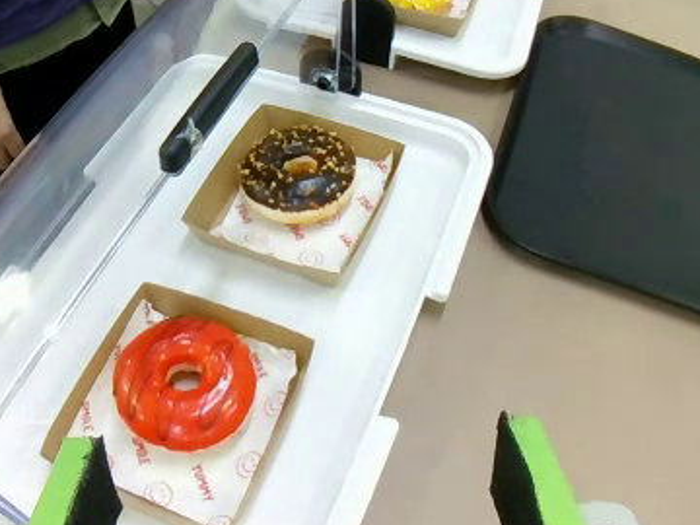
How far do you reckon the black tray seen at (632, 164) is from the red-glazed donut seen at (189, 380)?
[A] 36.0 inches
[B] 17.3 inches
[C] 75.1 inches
B
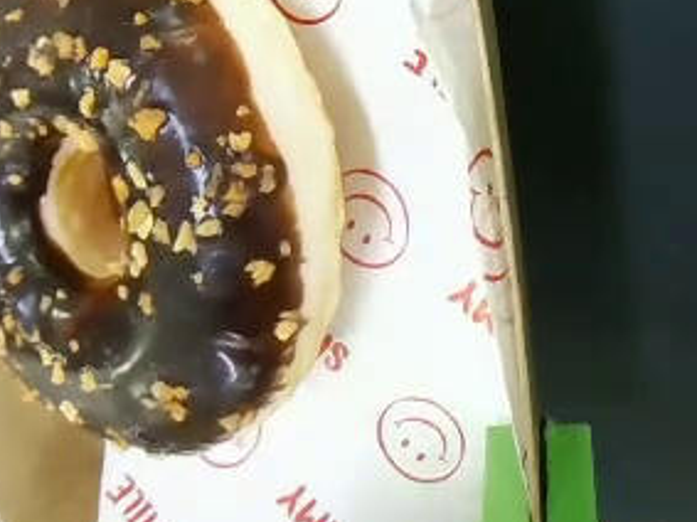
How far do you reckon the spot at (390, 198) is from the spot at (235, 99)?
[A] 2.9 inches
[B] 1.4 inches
B
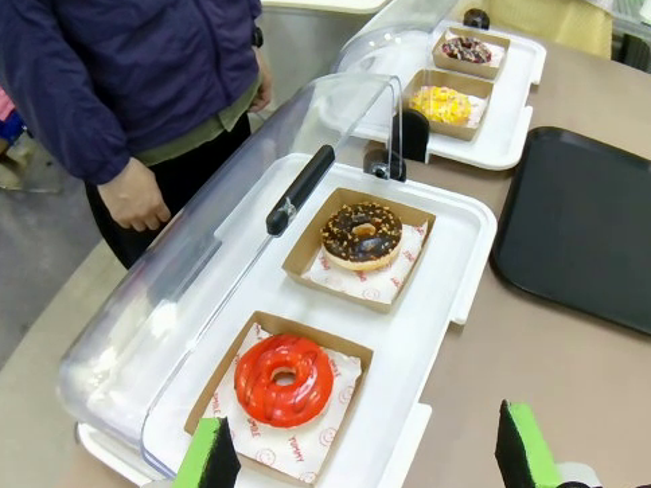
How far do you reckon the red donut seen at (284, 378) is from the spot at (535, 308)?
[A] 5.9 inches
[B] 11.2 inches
B
